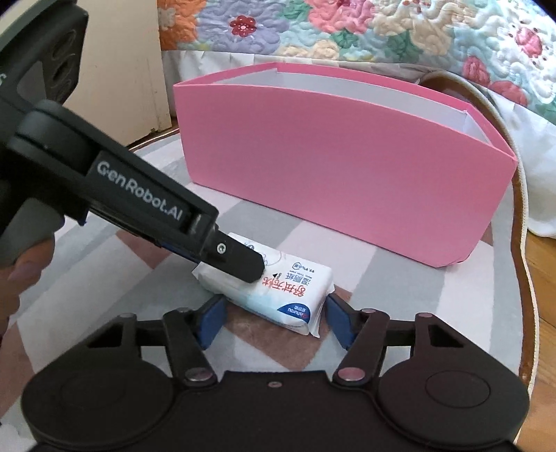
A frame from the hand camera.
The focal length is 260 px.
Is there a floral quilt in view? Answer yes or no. yes
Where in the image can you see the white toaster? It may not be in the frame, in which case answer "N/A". N/A
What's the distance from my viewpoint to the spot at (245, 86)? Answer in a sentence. It's 16 cm away.
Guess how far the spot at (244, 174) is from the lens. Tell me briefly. Close to 22 cm.
